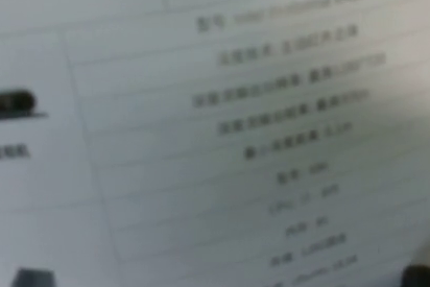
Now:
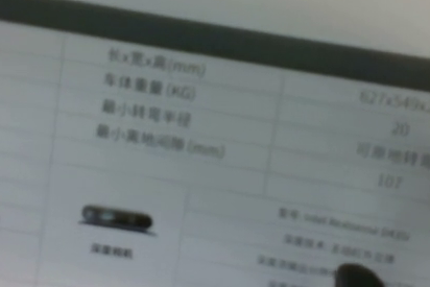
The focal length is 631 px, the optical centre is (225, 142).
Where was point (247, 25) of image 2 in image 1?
out of view
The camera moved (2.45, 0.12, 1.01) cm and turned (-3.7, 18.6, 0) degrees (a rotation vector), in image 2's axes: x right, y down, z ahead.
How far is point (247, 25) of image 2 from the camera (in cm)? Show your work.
In image 1: out of view, so can't triangulate
Depth ≈ 12.2 cm
